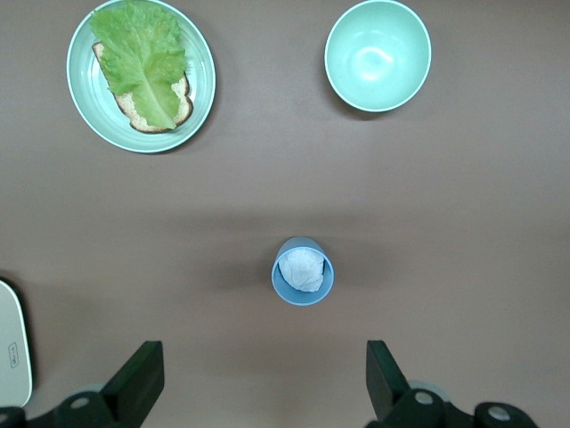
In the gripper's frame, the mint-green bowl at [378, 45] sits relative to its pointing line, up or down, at 27.1 centimeters up.
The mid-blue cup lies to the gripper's right.
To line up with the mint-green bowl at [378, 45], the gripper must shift right.
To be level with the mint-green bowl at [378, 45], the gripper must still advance 33.1 centimeters.
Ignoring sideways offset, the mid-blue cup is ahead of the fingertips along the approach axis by 29.9 centimeters.
